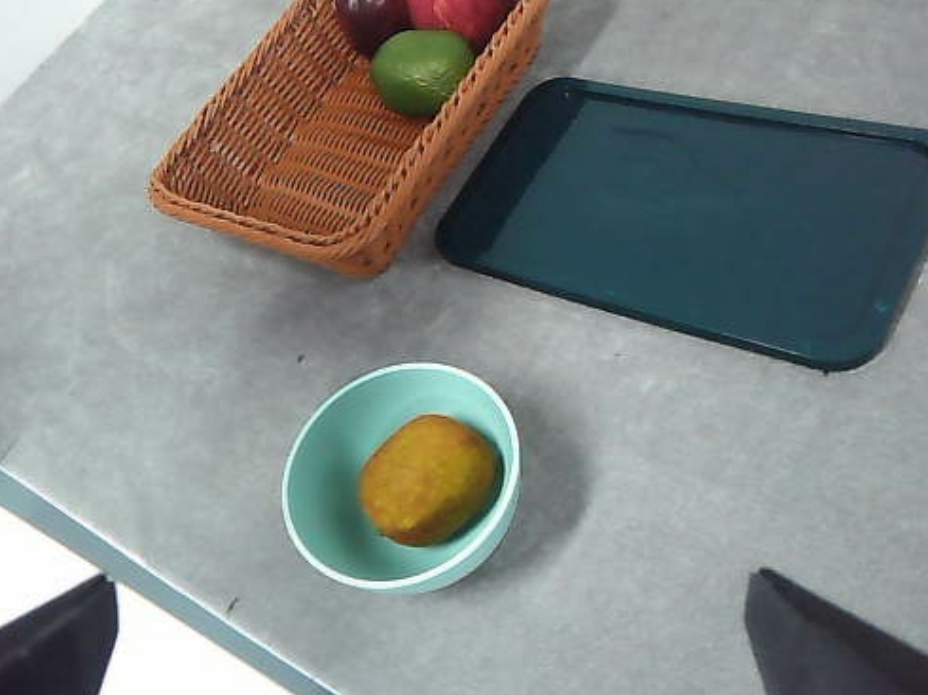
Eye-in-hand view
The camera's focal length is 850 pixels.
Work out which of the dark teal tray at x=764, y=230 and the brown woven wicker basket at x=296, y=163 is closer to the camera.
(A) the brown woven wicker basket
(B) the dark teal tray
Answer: B
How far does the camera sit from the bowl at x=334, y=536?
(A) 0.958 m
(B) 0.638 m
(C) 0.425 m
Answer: C
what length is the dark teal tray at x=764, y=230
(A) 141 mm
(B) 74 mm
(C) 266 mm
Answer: C
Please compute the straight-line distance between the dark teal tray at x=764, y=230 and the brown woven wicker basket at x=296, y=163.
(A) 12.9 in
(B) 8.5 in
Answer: A
